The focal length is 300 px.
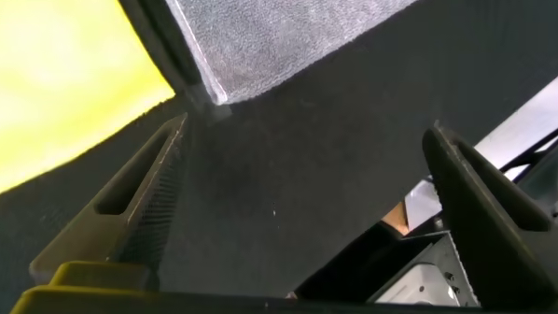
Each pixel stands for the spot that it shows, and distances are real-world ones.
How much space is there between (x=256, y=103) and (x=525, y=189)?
1.217ft

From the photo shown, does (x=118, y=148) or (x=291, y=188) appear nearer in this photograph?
(x=118, y=148)

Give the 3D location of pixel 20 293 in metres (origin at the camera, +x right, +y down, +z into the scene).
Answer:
(-0.143, 0.076, 0.162)

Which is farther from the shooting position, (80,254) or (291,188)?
(291,188)

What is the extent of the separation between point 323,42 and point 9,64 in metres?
0.166

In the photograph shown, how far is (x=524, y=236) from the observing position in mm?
73

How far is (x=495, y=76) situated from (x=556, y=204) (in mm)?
230

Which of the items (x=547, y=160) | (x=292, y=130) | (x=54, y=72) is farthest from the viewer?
(x=547, y=160)

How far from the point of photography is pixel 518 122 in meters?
0.367

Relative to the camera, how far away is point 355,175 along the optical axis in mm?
251

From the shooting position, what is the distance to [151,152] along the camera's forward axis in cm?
9.8

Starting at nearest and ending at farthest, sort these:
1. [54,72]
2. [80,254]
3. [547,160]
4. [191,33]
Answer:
[80,254] → [54,72] → [191,33] → [547,160]

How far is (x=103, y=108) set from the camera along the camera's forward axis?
0.150 metres

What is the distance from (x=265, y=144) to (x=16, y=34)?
0.455ft

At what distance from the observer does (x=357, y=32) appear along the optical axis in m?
0.207

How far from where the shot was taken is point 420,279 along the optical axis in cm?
35.5

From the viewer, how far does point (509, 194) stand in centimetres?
8.4

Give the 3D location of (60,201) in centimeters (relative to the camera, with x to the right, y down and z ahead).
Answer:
(-11.8, 2.4, 15.9)

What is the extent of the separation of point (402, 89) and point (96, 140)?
0.223 meters

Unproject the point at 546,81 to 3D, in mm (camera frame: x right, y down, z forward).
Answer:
(306, -86, 348)

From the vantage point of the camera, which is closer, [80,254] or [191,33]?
[80,254]

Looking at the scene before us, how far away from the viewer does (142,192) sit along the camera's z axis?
3.25 inches

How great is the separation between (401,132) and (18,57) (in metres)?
0.259
